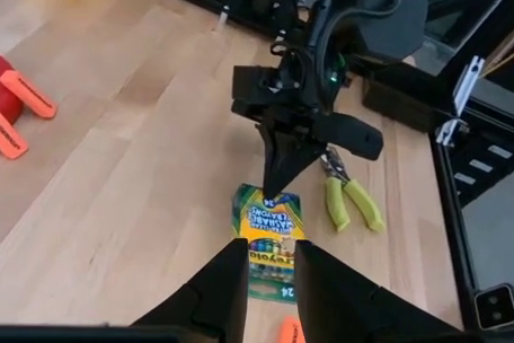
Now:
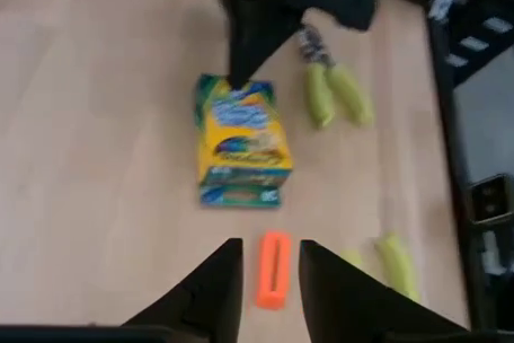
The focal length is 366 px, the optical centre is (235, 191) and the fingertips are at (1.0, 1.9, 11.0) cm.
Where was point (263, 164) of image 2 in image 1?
[284, 263]
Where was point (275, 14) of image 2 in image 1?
[303, 143]
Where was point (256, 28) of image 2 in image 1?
[286, 153]
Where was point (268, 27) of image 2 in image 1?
[296, 152]
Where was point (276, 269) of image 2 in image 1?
out of view
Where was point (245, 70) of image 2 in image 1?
[277, 183]
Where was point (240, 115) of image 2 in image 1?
[269, 221]
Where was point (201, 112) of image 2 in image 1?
[238, 215]
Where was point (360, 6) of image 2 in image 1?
[369, 141]
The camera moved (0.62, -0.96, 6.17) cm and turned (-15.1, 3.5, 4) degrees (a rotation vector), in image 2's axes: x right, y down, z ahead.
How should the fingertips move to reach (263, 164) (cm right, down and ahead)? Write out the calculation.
In image 1: (284, 263)
Lens distortion: small
Without the rotation = (284, 263) rotated by (15.1, -3.5, -4) degrees = (262, 163)
Parallax in x = 262 - 263 = -1 px, too small to triangulate
Depth by eye: about 28.5 cm
Right of the camera = (x - centre x) * depth / focal length = (263 - 235) * 28.5 / 366 = 2.2 cm
Down from the camera = (y - centre y) * depth / focal length = (164 - 191) * 28.5 / 366 = -2.1 cm
From the fingertips = (right, down, depth) - fingertips = (2.2, -2.1, 28.5) - (1.0, 1.9, 11.0) = (1.2, -4.0, 17.5) cm
Between the fingers? no
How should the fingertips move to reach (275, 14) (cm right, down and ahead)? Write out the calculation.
In image 1: (303, 143)
Lens distortion: small
Without the rotation = (303, 143) rotated by (15.1, -3.5, -4) degrees = (277, 36)
Parallax in y = 36 - 14 = 22 px
Pixels from centre = 36 - 191 = -155 px
Depth = (focal length * move down - pixels from centre * move ahead) / parallax = (366 * (-0.96) - (-155) * 6.17) / 22 = (-351.36 - (-956.35)) / 22 = 604.99 / 22 = 27.5 cm
Right of the camera = (x - centre x) * depth / focal length = (275 - 235) * 27.5 / 366 = 3.0 cm
Down from the camera = (y - centre y) * depth / focal length = (14 - 191) * 27.5 / 366 = -13.3 cm
From the fingertips = (right, down, depth) - fingertips = (3.0, -13.3, 27.5) - (1.0, 1.9, 11.0) = (2.0, -15.2, 16.5) cm
Between the fingers? no
